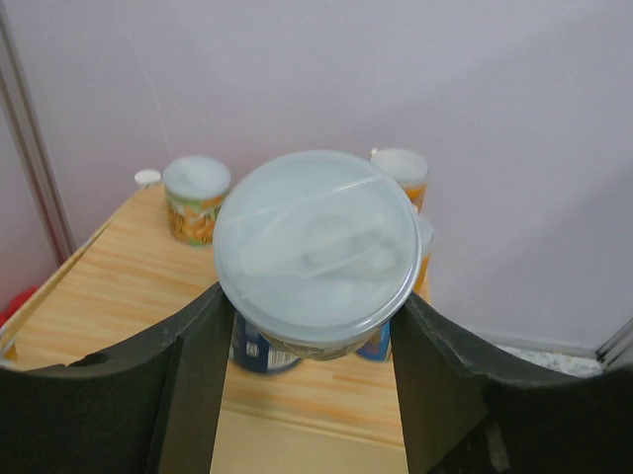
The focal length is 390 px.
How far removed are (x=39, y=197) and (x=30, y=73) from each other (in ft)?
0.700

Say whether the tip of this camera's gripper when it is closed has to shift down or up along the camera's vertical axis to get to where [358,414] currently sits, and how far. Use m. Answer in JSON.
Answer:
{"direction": "down", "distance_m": 0.131}

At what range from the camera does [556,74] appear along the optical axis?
0.518 m

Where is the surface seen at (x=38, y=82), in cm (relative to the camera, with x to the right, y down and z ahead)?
(-41.4, -23.6, 55.8)

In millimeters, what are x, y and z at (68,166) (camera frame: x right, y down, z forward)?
(-427, -129, 646)

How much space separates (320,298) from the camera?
0.117 meters

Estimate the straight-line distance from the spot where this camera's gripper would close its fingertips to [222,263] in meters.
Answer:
0.039

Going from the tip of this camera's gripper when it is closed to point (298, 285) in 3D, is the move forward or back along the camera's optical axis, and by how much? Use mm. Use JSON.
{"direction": "back", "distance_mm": 31}

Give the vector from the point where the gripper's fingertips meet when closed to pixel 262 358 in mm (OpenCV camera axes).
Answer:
(-45, 82, 180)

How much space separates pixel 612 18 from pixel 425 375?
60.6 cm

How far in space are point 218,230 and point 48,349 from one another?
31.0 centimetres

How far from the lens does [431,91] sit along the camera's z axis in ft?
1.773

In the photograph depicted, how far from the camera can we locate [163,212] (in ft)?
1.640

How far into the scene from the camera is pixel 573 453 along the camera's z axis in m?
0.038

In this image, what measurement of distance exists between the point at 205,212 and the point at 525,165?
494mm

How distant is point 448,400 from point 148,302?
38.4cm

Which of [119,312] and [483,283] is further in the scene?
[483,283]

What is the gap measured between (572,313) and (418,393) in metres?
0.896

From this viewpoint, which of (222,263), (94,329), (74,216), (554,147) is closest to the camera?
(222,263)

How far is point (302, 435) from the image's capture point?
0.323 metres

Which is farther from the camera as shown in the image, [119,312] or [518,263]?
[518,263]

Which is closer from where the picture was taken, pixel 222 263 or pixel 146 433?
pixel 146 433

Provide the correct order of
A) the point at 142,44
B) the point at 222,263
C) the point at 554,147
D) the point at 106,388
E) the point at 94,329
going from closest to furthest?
the point at 106,388, the point at 222,263, the point at 94,329, the point at 142,44, the point at 554,147

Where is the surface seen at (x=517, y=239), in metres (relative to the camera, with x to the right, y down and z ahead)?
(0.361, -0.005, 0.697)

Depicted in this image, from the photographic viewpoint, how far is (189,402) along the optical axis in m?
0.093

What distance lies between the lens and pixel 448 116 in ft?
1.840

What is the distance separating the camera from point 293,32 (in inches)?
19.72
